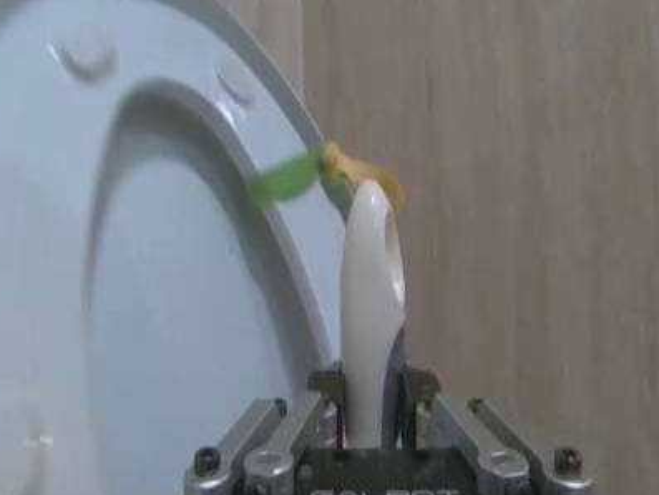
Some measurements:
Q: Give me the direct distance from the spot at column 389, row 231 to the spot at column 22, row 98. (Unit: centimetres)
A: 24.8
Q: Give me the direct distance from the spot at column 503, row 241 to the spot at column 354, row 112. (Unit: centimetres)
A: 31.2
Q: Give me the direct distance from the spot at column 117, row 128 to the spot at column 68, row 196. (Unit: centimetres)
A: 8.6
